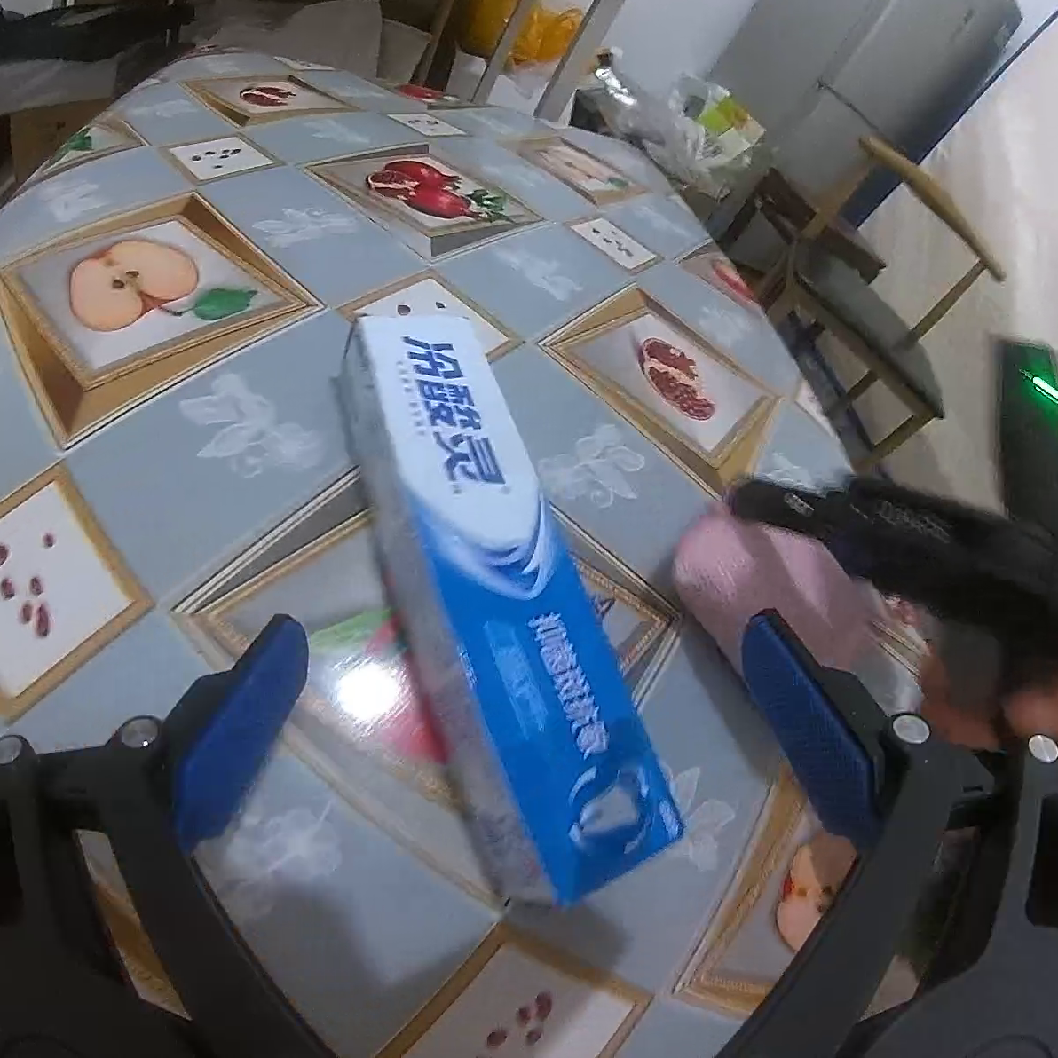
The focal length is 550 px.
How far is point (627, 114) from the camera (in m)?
1.313
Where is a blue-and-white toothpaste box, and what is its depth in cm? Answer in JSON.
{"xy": [556, 767], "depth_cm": 12.6}
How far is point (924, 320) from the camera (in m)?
0.992
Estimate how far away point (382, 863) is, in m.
0.122
